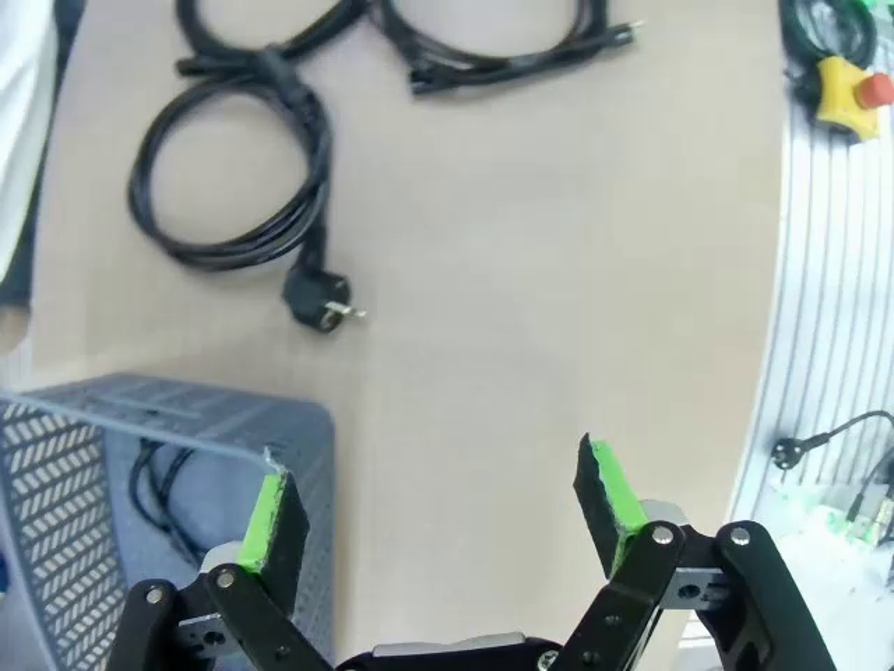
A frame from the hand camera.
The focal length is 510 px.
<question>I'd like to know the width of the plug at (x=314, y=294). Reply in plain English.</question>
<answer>The width of the plug at (x=314, y=294) is 0.039 metres.</answer>
